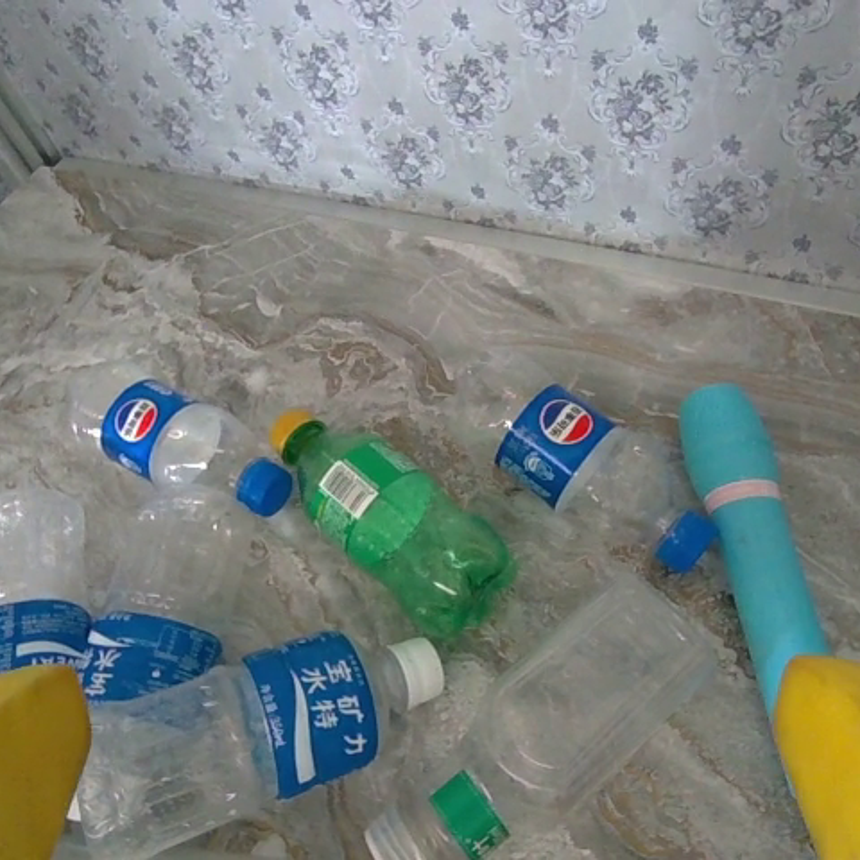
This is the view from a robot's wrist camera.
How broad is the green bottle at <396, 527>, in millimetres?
56 mm

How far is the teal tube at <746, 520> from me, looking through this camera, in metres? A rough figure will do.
0.34 m

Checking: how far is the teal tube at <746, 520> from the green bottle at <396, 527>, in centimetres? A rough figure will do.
17 cm

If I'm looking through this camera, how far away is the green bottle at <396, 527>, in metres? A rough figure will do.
0.34 m

